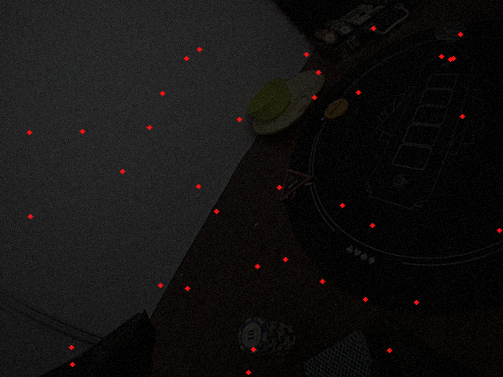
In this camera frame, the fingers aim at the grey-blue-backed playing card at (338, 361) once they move down.
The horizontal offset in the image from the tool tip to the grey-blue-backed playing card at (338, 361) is 7.1 cm right.
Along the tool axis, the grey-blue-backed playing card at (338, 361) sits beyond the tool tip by 5.9 cm.
